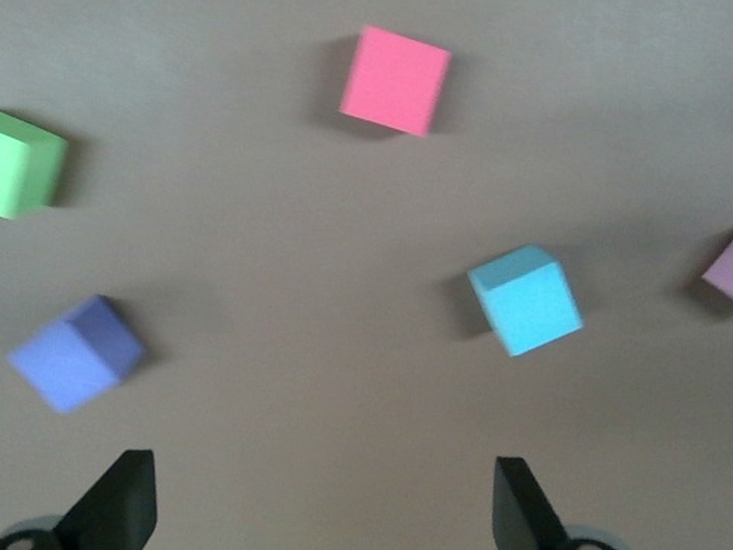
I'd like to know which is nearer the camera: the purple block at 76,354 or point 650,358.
purple block at 76,354
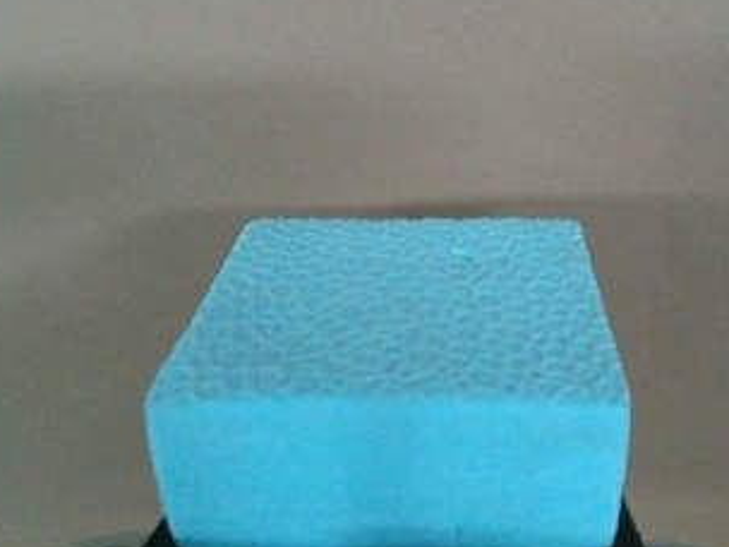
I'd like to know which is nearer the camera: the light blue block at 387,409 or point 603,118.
light blue block at 387,409
